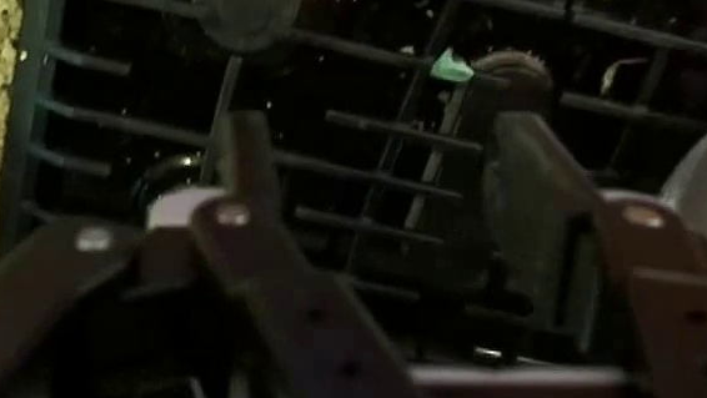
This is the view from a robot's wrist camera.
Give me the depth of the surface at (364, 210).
~77 centimeters

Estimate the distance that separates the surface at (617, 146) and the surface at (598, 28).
~11 centimeters

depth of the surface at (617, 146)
~75 centimeters

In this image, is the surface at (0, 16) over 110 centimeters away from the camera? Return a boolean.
false

